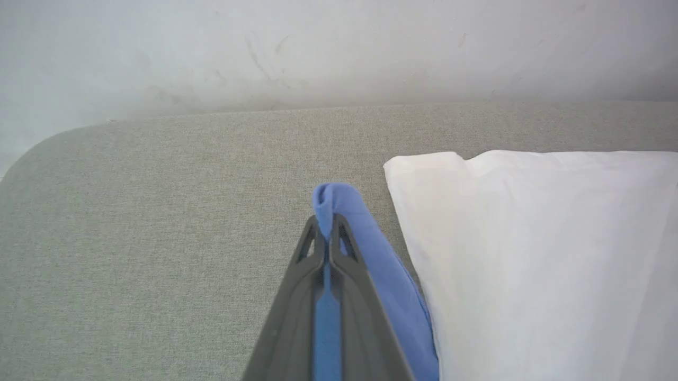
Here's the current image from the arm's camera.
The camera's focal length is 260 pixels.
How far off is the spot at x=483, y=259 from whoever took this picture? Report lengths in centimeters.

About 21.4 cm

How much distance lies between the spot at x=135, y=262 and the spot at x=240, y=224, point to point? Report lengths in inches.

About 3.8 in

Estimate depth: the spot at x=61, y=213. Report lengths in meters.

About 0.251 m

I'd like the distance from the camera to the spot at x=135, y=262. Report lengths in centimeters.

About 22.6 cm

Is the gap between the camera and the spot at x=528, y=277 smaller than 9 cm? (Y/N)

N

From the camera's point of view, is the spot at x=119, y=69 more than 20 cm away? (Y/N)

Y

